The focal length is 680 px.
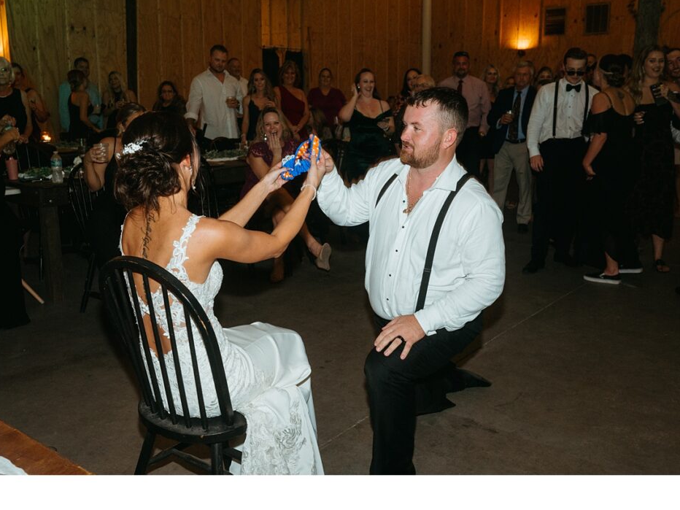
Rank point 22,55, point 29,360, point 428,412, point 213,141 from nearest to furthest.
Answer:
point 428,412 → point 29,360 → point 213,141 → point 22,55

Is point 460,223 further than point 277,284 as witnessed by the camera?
No

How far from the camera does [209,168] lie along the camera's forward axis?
15.6 feet

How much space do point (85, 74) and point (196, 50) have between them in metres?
1.99

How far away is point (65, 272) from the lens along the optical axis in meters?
5.09

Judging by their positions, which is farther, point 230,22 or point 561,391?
point 230,22

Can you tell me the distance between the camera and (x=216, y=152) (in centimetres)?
593

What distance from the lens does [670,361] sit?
3373mm

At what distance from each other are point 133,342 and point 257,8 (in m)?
9.30

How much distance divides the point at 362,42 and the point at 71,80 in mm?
5592

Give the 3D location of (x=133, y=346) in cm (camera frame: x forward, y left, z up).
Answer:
(190, 57, -26)

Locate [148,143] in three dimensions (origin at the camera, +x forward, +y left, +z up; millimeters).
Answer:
(1915, 539, 314)

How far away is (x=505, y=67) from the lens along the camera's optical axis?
41.2 feet

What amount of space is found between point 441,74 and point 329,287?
969 centimetres

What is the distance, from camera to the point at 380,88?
12.3m

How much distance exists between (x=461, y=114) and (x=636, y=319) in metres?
2.27

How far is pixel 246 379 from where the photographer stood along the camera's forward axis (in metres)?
2.04

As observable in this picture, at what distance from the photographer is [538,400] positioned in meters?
2.99

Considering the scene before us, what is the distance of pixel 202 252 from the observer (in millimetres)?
1885

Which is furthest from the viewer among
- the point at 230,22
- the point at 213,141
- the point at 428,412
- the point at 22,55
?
the point at 230,22

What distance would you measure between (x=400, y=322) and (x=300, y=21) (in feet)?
31.5

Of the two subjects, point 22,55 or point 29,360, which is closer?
point 29,360

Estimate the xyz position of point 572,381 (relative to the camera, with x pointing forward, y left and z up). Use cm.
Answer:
(317, -109, -59)
